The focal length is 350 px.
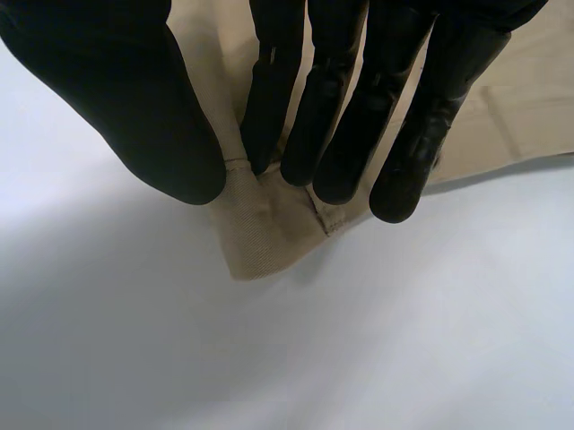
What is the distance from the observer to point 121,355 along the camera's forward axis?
5.20 inches

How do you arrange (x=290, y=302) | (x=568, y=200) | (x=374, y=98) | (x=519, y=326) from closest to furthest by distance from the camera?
1. (x=374, y=98)
2. (x=290, y=302)
3. (x=519, y=326)
4. (x=568, y=200)

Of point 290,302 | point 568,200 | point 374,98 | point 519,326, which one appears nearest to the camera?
point 374,98

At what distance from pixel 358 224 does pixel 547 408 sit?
156mm

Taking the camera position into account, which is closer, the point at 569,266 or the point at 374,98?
the point at 374,98

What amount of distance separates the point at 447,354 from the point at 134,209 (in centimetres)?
17.1

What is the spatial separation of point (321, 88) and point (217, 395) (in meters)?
0.12

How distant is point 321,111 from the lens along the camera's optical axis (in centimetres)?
13.3

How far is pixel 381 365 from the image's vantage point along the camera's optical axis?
0.17 m

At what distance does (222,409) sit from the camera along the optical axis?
137 millimetres

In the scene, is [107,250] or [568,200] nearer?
[107,250]

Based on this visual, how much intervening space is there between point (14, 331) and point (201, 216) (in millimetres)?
79

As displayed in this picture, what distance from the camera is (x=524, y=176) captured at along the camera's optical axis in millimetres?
264

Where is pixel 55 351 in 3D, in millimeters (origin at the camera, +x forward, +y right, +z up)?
(127, -83, -51)

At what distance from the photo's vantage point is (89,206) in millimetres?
143

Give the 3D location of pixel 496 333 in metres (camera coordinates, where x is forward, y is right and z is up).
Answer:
(0.203, 0.123, -0.071)

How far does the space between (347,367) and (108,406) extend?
0.10 m

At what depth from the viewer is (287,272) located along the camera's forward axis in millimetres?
166

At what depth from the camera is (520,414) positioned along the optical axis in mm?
193

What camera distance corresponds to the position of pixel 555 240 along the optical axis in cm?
25.4

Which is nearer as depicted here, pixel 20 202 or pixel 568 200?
pixel 20 202

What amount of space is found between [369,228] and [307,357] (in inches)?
2.99

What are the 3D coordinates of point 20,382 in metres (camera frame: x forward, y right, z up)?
(0.123, -0.092, -0.060)
